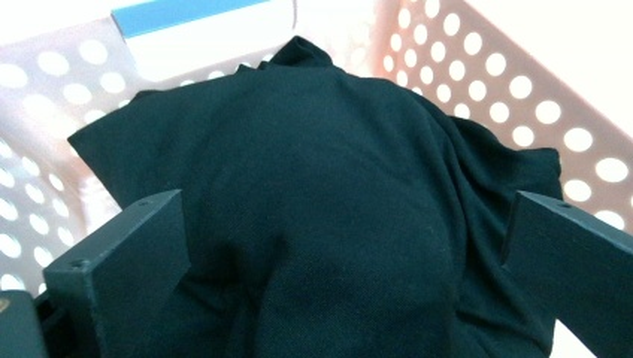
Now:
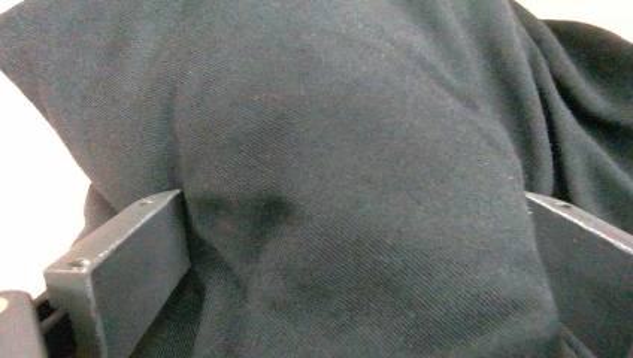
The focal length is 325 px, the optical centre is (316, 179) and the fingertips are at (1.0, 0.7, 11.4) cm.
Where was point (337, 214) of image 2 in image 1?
[315, 252]
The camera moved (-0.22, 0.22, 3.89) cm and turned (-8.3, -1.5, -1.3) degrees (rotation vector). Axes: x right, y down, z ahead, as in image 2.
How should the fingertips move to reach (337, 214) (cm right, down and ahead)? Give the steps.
Same point in image 1: (315, 252)
Lens distortion: small
With the camera's turn undone = (315, 252) rotated by (8.3, 1.5, 1.3) degrees = (322, 204)
Parallax in x = 322 - 337 = -15 px
Pixels from centre = 322 - 316 = 6 px
Depth = (focal length * move right - pixels from centre * move ahead) / parallax = (325 * (-0.22) - 6 * 3.89) / (-15) = (-71.5 - 23.34) / (-15) = -94.84 / (-15) = 6.3 cm
Right of the camera = (x - centre x) * depth / focal length = (337 - 316) * 6.3 / 325 = 0.4 cm
Down from the camera = (y - centre y) * depth / focal length = (214 - 179) * 6.3 / 325 = 0.7 cm
From the fingertips = (right, down, depth) - fingertips = (0.4, 0.7, 6.3) - (1.0, 0.7, 11.4) = (-0.6, 0.0, -5.1) cm
Would closing now pinch that exact spot? maybe
